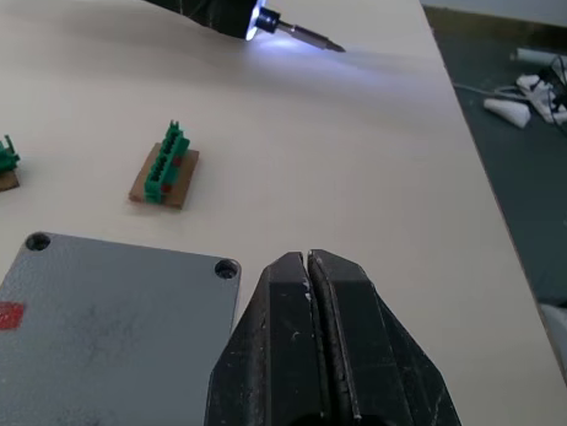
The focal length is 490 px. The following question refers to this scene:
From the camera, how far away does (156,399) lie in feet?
0.36

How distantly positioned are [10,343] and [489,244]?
201mm

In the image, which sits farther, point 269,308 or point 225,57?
point 225,57

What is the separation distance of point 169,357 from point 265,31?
0.25 m

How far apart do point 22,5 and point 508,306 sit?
333 millimetres

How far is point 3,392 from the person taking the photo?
10.7cm

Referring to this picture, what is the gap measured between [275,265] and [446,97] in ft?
0.85

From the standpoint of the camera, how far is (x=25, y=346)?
0.12 metres

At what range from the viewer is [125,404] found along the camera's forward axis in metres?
0.11

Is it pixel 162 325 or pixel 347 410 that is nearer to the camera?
pixel 347 410

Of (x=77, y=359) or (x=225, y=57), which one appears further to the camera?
(x=225, y=57)

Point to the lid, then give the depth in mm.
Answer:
[88, 365], 114 mm

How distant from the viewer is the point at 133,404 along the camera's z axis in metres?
0.11

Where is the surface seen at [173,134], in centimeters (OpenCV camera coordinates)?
(-5.3, -3.8, 23.1)

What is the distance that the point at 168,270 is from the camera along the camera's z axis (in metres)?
0.14

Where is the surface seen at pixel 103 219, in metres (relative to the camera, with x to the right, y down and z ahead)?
(-0.080, 0.003, 0.210)

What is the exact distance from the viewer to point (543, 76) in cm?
145.8

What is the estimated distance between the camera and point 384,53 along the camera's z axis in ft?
1.10
